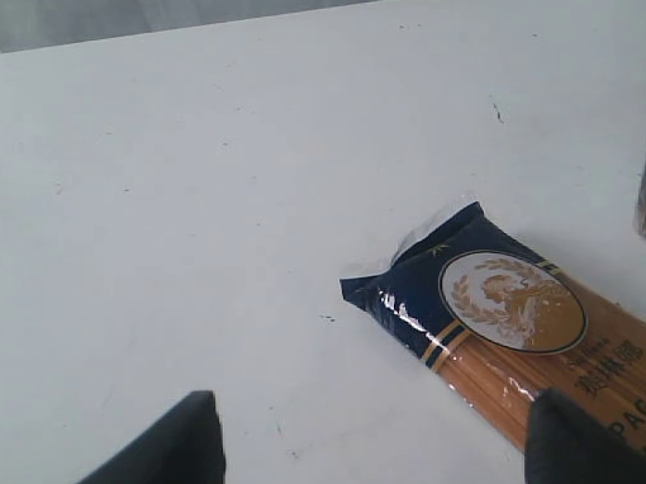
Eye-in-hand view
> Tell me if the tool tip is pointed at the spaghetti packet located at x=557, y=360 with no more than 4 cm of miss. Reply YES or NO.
NO
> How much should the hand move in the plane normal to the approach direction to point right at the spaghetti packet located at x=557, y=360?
7.7 cm right; 5.3 cm down
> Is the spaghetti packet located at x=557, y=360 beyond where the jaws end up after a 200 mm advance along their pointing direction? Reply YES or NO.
NO
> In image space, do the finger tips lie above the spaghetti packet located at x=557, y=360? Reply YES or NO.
NO
